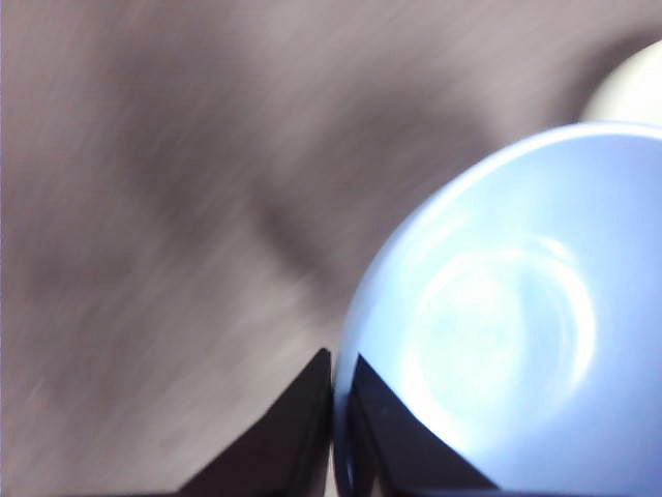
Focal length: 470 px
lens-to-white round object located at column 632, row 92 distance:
262 millimeters
